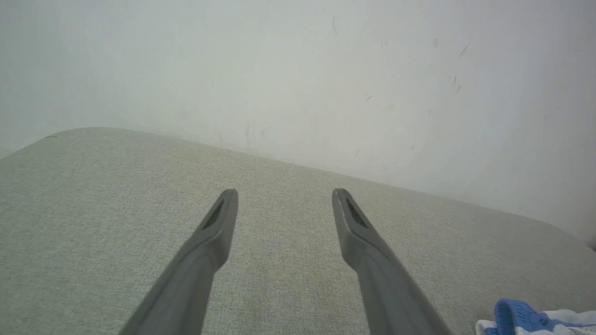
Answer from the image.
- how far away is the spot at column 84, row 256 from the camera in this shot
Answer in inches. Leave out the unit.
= 7.3
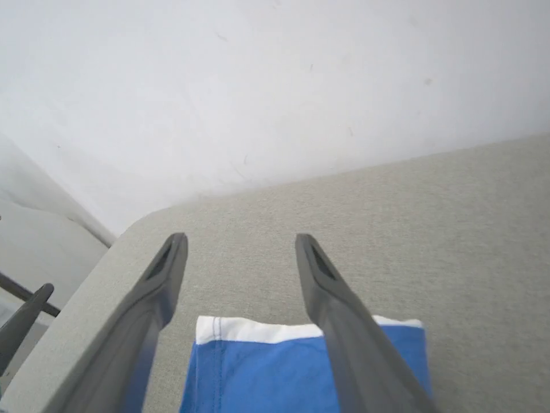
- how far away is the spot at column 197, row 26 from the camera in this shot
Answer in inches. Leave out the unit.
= 18.1
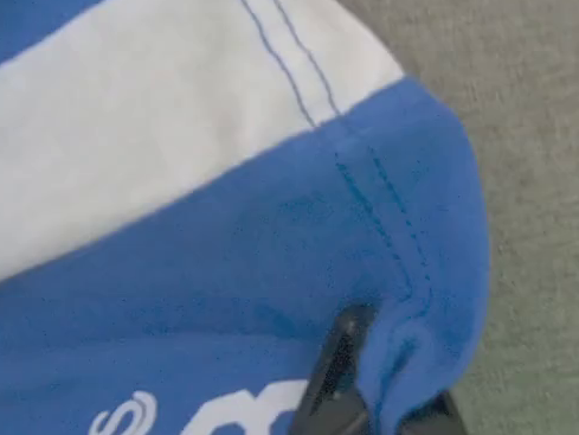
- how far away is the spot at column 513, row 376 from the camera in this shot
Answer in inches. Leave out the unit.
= 4.0
